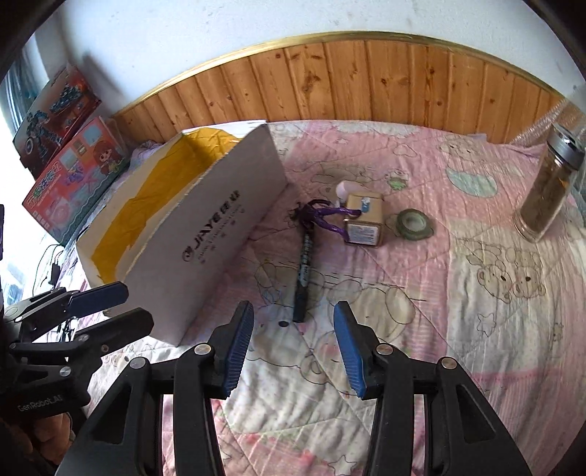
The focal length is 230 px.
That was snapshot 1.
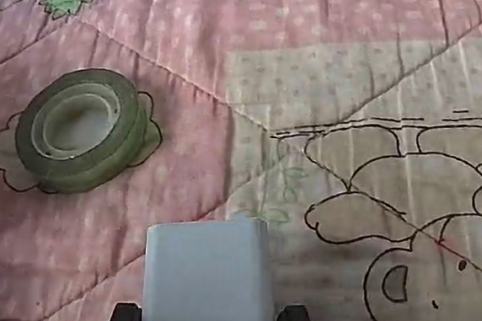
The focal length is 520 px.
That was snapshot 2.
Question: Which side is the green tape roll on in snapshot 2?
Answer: left

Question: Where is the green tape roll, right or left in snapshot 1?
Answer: right

